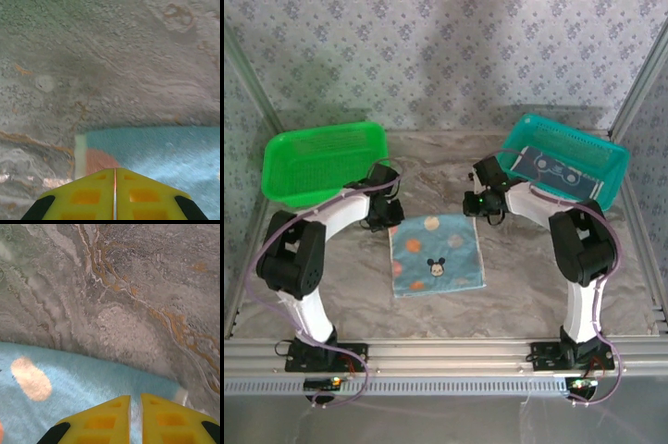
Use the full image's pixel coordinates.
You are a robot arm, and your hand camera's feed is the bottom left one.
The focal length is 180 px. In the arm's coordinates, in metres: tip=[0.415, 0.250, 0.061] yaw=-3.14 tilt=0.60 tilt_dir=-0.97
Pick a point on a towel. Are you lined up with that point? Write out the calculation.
Towel: at (78, 380)
Going straight down, the gripper lands at: (153, 386)
Gap right in the picture ≈ -0.059 m
Gap up in the picture ≈ 0.001 m
Picture right, in the arm's axes = (cos(yaw), sin(yaw)) = (cos(-3.14), sin(-3.14)) = (-1.000, -0.002)
Picture up, in the arm's axes = (-sin(yaw), cos(yaw)) = (0.002, -1.000)
Move = gap right · picture right + gap up · picture up = -0.059 · (-1.000, -0.002) + 0.001 · (0.002, -1.000) = (0.059, -0.001) m
Target = tip + move = (0.415, 0.250) + (0.059, -0.001) = (0.474, 0.249) m
Length of the move = √(0.059² + (-0.001)²) = 0.059 m
Lined up (within 0.02 m)? 0.059 ≥ 0.02, so no
